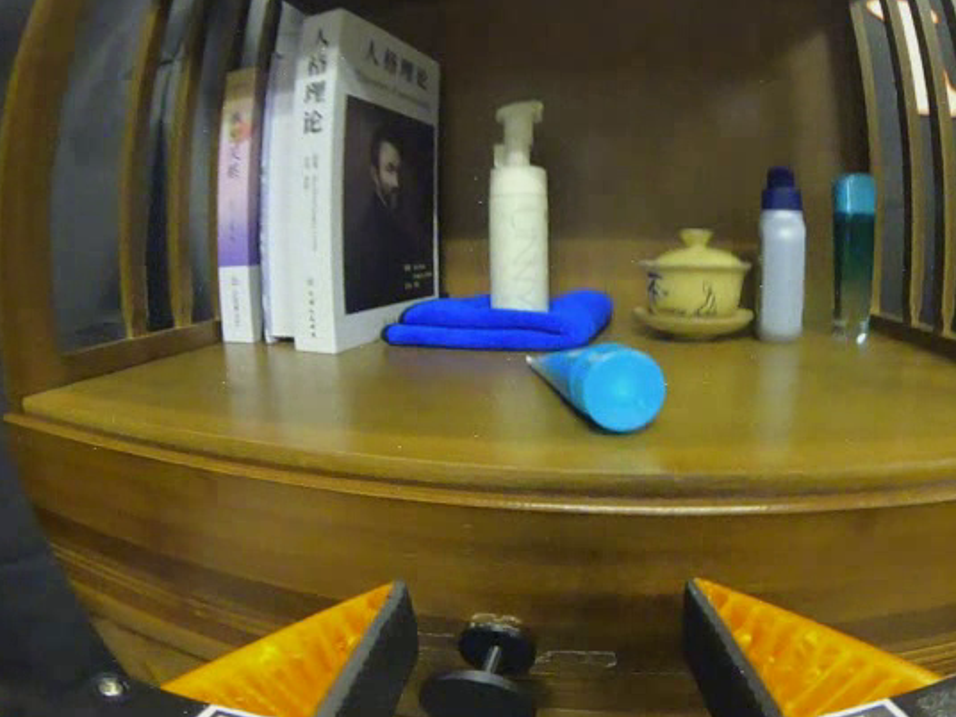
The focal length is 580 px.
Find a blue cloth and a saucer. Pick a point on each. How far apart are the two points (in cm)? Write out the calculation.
Blue cloth: at (455, 325), depth ≈ 38.3 cm
Saucer: at (678, 325), depth ≈ 39.1 cm
Difference in the image plane ≈ 15.0 cm
Depth difference = 39.1 − 38.3 = 0.8 cm
Total distance = √(difference in the image plane² + depth difference²) = √(15.0² + 0.8²) = 15.0 cm
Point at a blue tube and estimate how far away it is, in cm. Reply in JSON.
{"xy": [607, 379], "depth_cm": 20.8}
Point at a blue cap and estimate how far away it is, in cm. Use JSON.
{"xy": [853, 191], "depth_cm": 38.5}
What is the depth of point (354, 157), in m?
0.358
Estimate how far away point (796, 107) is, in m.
0.458
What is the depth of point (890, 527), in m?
0.150
